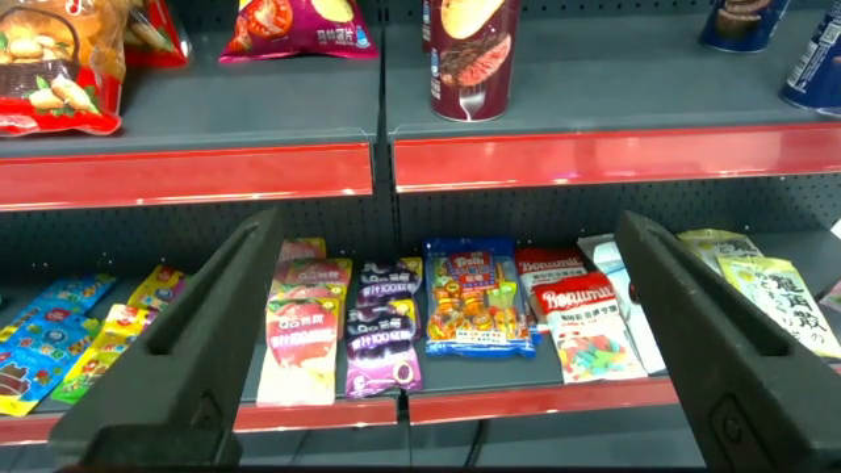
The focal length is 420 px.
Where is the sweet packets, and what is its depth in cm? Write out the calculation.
Pixel: (480, 296)
Edges: (428, 298), (522, 296)
Apparent size = sqrt((522 - 428)**2 + (298 - 296)**2) = 94 px
Real size ~ 15.5 cm
Distance = focal length * real size / apparent size = 420 * 15.5 / 94 = 69.3 cm
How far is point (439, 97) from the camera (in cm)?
33.9
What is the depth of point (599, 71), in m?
0.412
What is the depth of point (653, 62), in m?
0.427
